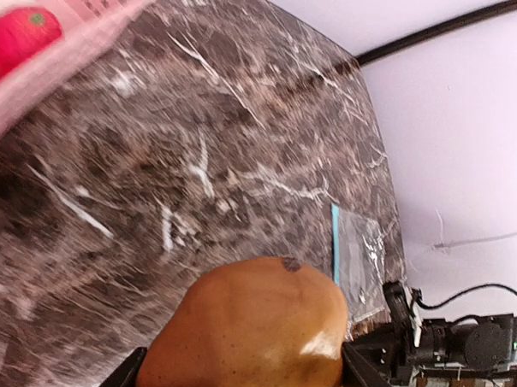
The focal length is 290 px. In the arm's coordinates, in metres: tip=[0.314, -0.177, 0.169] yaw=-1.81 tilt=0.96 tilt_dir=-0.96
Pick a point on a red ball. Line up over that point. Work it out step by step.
Red ball: at (19, 34)
Spot straight below the gripper: (242, 361)
Error right in the image ≈ -0.104 m
Error up in the image ≈ 0.165 m
Image right, in the arm's axes = (cos(yaw), sin(yaw)) = (cos(-1.81), sin(-1.81)) = (-0.237, -0.972)
Image up, in the arm's axes = (-sin(yaw), cos(yaw)) = (0.972, -0.237)
Move = error right · image right + error up · image up = -0.104 · (-0.237, -0.972) + 0.165 · (0.972, -0.237) = (0.185, 0.062) m
Target = tip + move = (0.314, -0.177) + (0.185, 0.062) = (0.499, -0.115) m
Distance to move = √(0.185² + 0.062²) = 0.195 m
Lined up already (within 0.02 m)? 0.195 ≥ 0.02, so no
